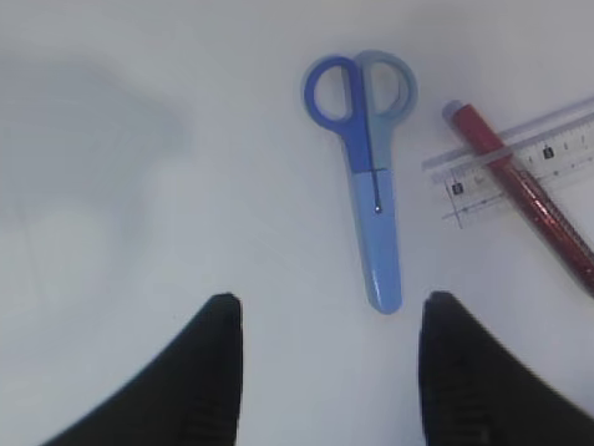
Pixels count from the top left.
### What is the distance between the camera and the ruler at (583, 145)?
29.4 cm

### Determine whether the red glue at (533, 208) is located at a distance greater than 60 cm from the camera.
no

### How far apart are the ruler at (583, 145) and the red glue at (533, 208) in real space, point to point?
4.1 cm

### does the point at (568, 246) sit further than 50 cm away from the lens
no

### What's the distance to the point at (401, 212) from the camera position?
29.1 cm

### What's the length of the vector from the point at (401, 212) to the point at (288, 363)?
8.7 cm

### Please report the distance between the lens and the point at (50, 371).
26.9 cm

